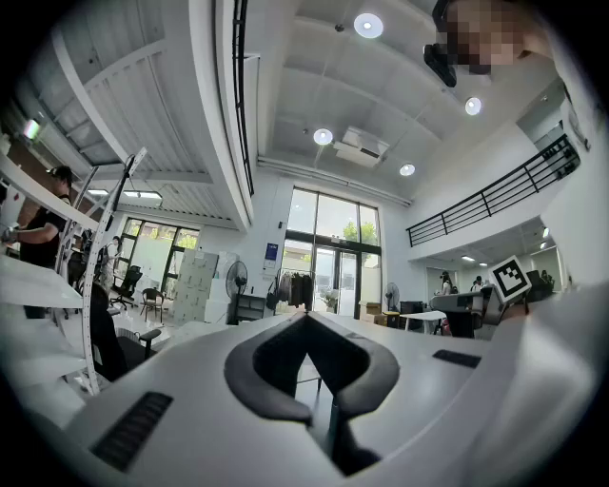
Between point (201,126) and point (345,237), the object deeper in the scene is point (345,237).
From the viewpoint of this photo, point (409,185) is 541 cm away.
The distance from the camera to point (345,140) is 375 cm.
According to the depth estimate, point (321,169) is 477 cm from the camera.
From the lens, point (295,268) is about 417 cm away.
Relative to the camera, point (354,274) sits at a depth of 458 cm.
